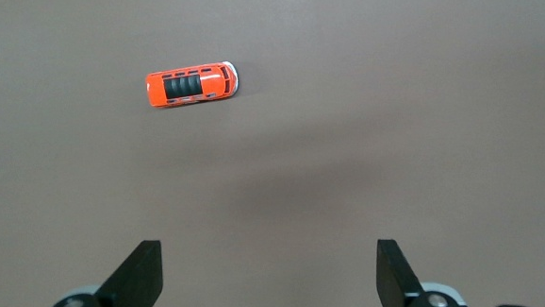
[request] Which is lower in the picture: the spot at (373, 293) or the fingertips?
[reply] In the picture, the spot at (373, 293) appears lower than the fingertips.
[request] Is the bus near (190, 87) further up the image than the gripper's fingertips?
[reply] Yes.
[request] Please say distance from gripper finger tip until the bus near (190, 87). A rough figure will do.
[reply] 15 inches away.
